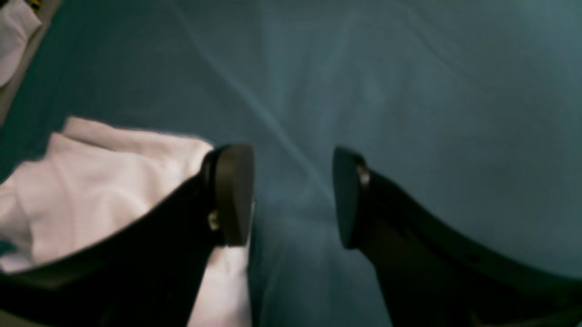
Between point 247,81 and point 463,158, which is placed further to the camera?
point 247,81

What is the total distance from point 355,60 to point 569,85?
118 mm

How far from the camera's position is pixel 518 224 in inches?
4.89

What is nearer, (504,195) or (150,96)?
(504,195)

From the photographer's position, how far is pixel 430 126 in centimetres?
14.9

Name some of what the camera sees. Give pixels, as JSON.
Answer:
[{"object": "T-shirt", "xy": [90, 191]}]

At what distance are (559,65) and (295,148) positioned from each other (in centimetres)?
15.7

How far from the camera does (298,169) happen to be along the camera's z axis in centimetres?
17.8

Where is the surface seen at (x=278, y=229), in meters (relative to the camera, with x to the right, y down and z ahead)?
(-0.009, 0.046, 0.176)

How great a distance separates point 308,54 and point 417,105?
91mm

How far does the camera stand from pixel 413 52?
0.542 ft

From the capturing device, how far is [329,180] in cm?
16.8

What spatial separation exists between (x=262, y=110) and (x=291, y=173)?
0.059m

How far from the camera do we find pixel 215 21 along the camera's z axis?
242mm

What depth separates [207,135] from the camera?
0.215 m

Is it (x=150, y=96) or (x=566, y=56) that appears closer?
(x=566, y=56)

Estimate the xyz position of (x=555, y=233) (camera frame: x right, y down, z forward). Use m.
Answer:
(0.128, 0.034, 0.119)

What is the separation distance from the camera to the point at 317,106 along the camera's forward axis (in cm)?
18.2
